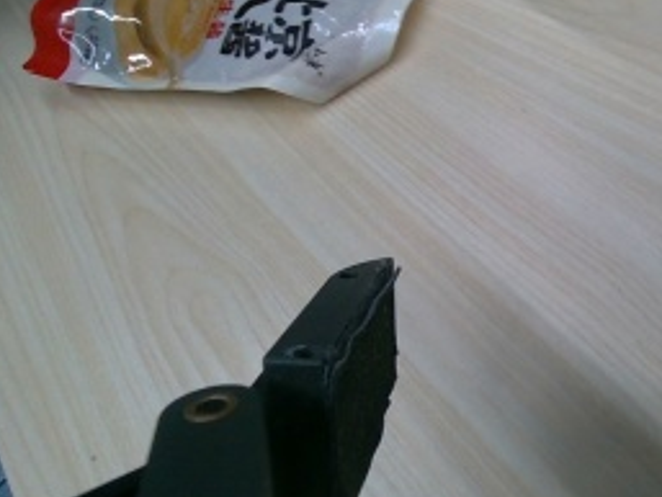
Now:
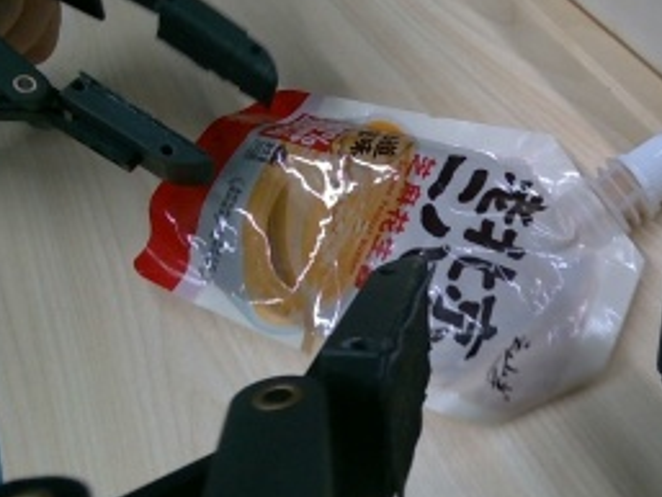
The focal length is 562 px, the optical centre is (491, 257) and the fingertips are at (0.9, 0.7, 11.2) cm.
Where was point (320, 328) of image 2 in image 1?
[182, 75]
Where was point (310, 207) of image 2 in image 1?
out of view
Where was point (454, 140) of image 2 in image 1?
out of view
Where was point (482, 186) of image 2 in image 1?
out of view
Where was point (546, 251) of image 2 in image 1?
out of view
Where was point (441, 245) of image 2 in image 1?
out of view
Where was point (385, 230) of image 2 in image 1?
out of view
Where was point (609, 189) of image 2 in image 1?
out of view
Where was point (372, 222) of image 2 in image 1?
out of view
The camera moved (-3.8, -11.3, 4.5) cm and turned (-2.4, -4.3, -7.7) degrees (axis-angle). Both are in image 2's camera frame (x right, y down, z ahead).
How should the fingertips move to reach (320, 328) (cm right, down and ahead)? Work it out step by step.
Match in image 1: (182, 75)
Lens distortion: small
Without the rotation = (182, 75) rotated by (2.4, 4.3, 7.7) degrees = (258, 19)
Shift in y = 19 − 328 = -309 px
Pixels from centre = 19 − 257 = -238 px
Depth = (focal length × move down − pixels from centre × move ahead) / shift = (562 × (-11.3) − (-238) × 4.5) / (-309) = (-6350.6 − (-1071)) / (-309) = -5279.6 / (-309) = 17.1 cm
Right of the camera = (x − centre x) × depth / focal length = (320 − 491) × 17.1 / 562 = -5.2 cm
Down from the camera = (y − centre y) × depth / focal length = (328 − 257) × 17.1 / 562 = 2.2 cm
Offset = (right, down, depth) − fingertips = (-5.2, 2.2, 17.1) − (0.9, 0.7, 11.2) = (-6.1, 1.5, 5.9) cm
If I closed now, would that point be between the fingertips? no
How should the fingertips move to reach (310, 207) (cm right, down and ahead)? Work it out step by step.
Match in image 1: out of view, so can't triangulate
Depth by eye ≈ 17.9 cm
Right of the camera = (x − centre x) × depth / focal length = (310 − 491) × 17.9 / 562 = -5.8 cm
Down from the camera = (y − centre y) × depth / focal length = (207 − 257) × 17.9 / 562 = -1.6 cm
Offset = (right, down, depth) − fingertips = (-5.8, -1.6, 17.9) − (0.9, 0.7, 11.2) = (-6.7, -2.3, 6.7) cm
If I closed now, would that point be between the fingertips? no
